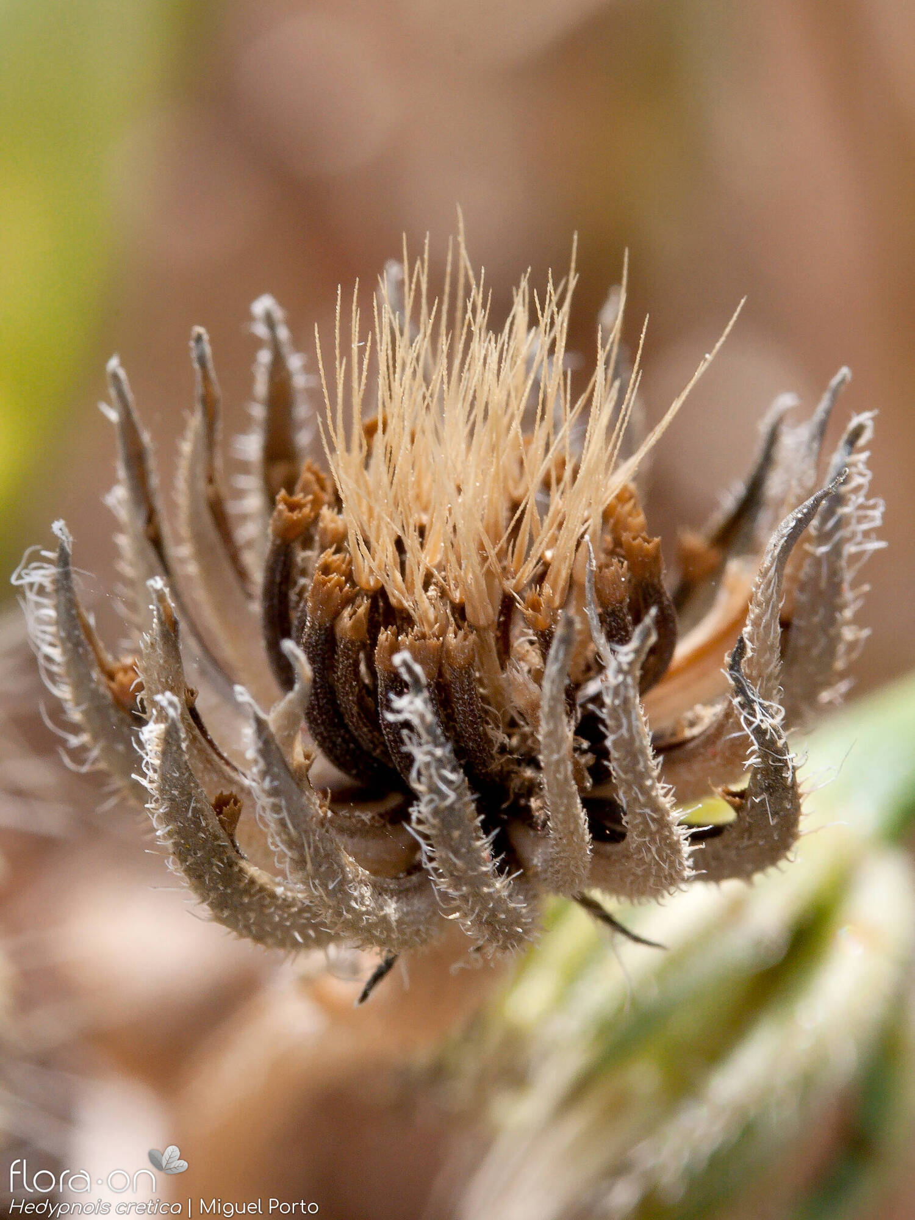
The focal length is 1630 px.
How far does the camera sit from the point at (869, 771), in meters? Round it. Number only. 0.04
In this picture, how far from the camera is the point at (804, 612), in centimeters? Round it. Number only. 3
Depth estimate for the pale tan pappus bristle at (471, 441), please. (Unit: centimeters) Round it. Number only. 3
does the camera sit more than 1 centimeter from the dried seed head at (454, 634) Yes
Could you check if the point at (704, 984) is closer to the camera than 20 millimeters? No
